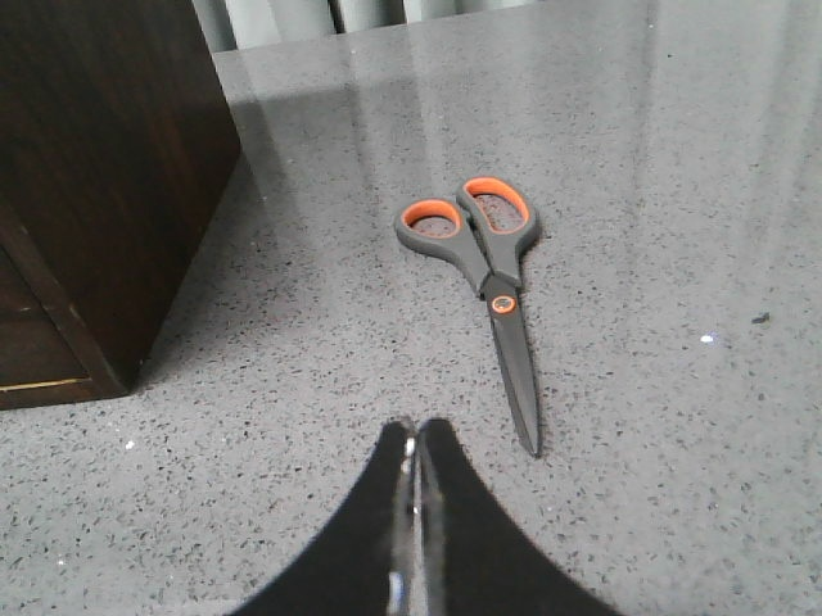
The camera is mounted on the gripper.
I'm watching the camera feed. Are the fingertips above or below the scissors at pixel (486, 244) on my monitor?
Below.
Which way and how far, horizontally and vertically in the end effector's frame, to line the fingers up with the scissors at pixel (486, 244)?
4.1 centimeters to the right and 2.3 centimeters down.
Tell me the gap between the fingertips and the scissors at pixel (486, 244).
Approximately 23.4 centimeters.
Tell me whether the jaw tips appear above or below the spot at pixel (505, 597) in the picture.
Above.
